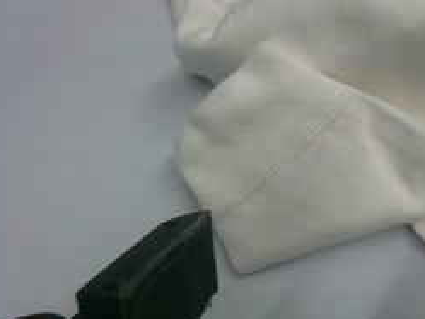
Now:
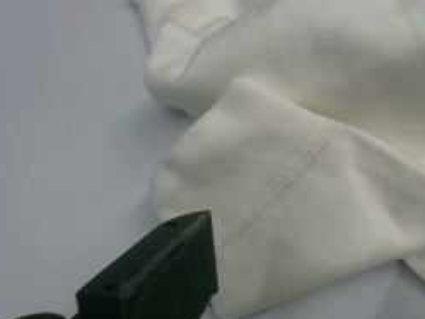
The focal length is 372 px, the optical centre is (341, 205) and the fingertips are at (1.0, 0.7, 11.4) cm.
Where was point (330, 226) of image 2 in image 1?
[344, 185]
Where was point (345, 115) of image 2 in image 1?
[363, 84]
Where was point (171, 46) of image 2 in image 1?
[200, 14]
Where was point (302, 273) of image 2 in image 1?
[317, 229]
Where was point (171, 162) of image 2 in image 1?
[197, 120]
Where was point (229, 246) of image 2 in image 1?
[248, 201]
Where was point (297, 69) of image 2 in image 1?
[320, 37]
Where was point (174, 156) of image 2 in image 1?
[200, 113]
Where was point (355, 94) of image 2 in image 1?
[373, 64]
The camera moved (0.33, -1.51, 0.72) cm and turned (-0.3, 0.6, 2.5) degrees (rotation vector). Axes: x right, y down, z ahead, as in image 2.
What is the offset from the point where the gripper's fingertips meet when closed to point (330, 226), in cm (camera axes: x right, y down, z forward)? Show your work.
Match in image 1: (344, 185)
Lens distortion: small
With the camera's turn undone = (344, 185) rotated by (0.3, -0.6, -2.5) degrees = (339, 183)
Parallax in y = 183 - 226 = -43 px
Pixels from centre = 183 - 205 = -22 px
Depth = (focal length * move down - pixels from centre * move ahead) / parallax = (372 * (-1.51) - (-22) * 0.72) / (-43) = (-561.72 - (-15.84)) / (-43) = -545.88 / (-43) = 12.7 cm
Right of the camera = (x - centre x) * depth / focal length = (330 - 341) * 12.7 / 372 = -0.4 cm
Down from the camera = (y - centre y) * depth / focal length = (226 - 205) * 12.7 / 372 = 0.7 cm
From the fingertips = (right, down, depth) - fingertips = (-0.4, 0.7, 12.7) - (1.0, 0.7, 11.4) = (-1.4, 0.0, 1.3) cm
If I closed now, would that point be between the fingertips? maybe
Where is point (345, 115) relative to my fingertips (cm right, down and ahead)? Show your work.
Match in image 1: (363, 84)
Lens distortion: small
With the camera's turn undone = (363, 84) rotated by (0.3, -0.6, -2.5) degrees = (354, 81)
Parallax in y = 81 - 115 = -34 px
Pixels from centre = 81 - 205 = -124 px
Depth = (focal length * move down - pixels from centre * move ahead) / parallax = (372 * (-1.51) - (-124) * 0.72) / (-34) = (-561.72 - (-89.28)) / (-34) = -472.44 / (-34) = 13.9 cm
Right of the camera = (x - centre x) * depth / focal length = (345 - 341) * 13.9 / 372 = 0.1 cm
Down from the camera = (y - centre y) * depth / focal length = (115 - 205) * 13.9 / 372 = -3.4 cm
From the fingertips = (right, down, depth) - fingertips = (0.1, -3.4, 13.9) - (1.0, 0.7, 11.4) = (-0.9, -4.1, 2.5) cm
If I closed now, would that point be between the fingertips? no
